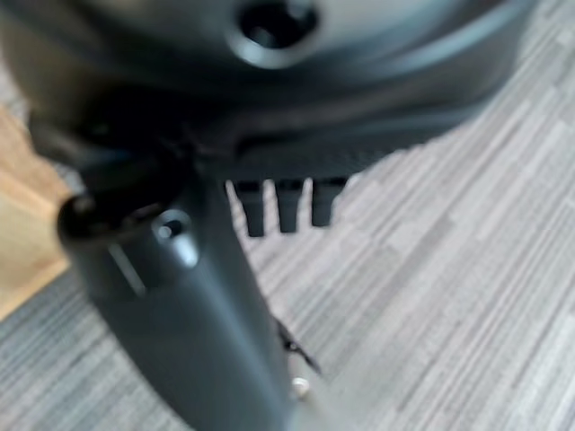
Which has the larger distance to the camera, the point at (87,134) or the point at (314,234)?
the point at (314,234)

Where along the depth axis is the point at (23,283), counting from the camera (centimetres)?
39.1 cm

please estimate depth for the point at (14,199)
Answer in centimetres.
30.7 cm

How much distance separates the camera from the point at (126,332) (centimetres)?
6.7 cm

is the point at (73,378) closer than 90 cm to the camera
yes

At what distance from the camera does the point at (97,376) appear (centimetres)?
48.3 cm

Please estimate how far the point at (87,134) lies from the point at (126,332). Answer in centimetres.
4.8 cm

